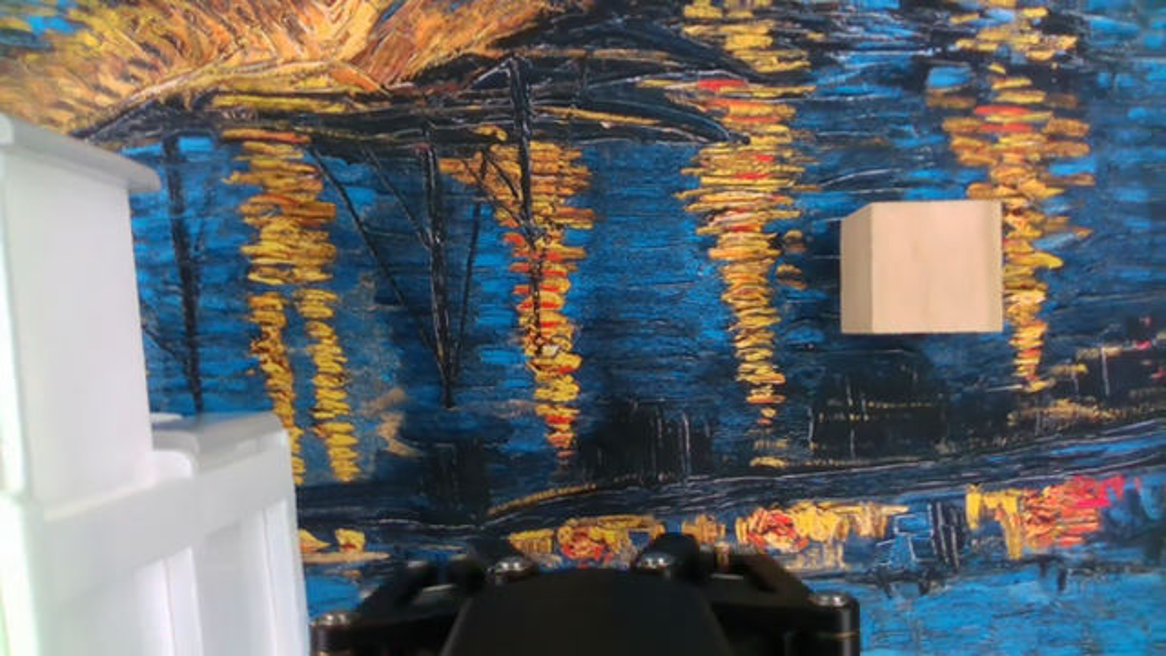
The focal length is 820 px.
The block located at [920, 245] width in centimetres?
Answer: about 7.4 cm
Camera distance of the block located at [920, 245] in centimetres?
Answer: about 38.1 cm
